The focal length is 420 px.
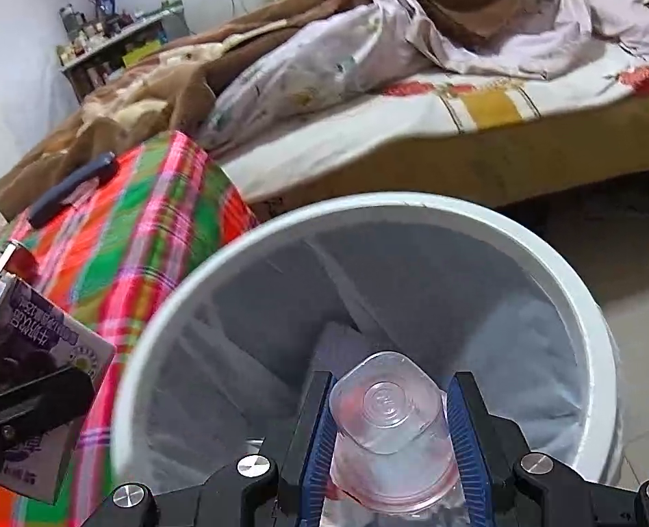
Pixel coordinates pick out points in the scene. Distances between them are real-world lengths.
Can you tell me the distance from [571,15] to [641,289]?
2.056 ft

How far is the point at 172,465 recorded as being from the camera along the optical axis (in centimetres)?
19.5

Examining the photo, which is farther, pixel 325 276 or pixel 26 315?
pixel 325 276

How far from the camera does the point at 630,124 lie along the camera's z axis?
556mm

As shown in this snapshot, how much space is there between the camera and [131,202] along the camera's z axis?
0.402m

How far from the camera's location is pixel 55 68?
1.928 meters

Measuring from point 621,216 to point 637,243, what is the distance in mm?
99

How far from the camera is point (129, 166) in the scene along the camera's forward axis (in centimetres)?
48.8

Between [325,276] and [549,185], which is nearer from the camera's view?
[325,276]

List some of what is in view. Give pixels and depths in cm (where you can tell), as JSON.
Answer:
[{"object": "clear plastic cup", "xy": [391, 431]}, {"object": "white bin", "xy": [593, 322], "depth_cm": 14.9}, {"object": "unmade bed", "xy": [467, 55], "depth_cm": 72.8}]

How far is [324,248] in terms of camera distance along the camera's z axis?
10.82 inches

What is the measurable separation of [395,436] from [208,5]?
2.868 m

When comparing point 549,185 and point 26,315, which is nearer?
point 26,315

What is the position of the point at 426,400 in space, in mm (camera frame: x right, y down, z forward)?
(31, 43, 125)

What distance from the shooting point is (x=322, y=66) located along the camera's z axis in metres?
0.661

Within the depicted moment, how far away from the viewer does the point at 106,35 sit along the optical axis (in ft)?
6.750

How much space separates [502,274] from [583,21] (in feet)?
2.723

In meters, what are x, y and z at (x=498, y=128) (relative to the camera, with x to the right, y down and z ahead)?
(0.255, -0.208, 0.574)
